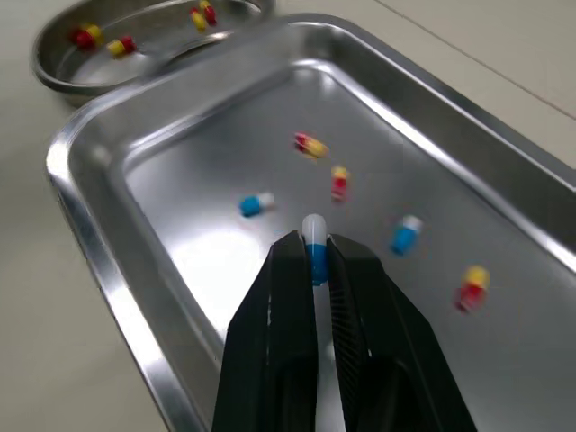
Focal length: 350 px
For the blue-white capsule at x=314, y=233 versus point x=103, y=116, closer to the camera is the blue-white capsule at x=314, y=233.
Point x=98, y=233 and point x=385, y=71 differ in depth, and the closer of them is point x=98, y=233.
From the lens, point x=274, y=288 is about 71 mm away.
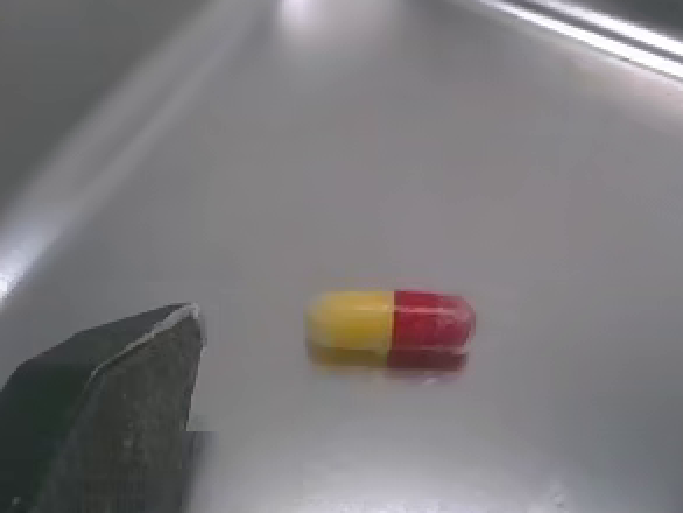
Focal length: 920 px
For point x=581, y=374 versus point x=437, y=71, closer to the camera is point x=581, y=374.
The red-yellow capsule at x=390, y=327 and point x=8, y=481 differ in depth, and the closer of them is point x=8, y=481.
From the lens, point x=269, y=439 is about 111 mm away.
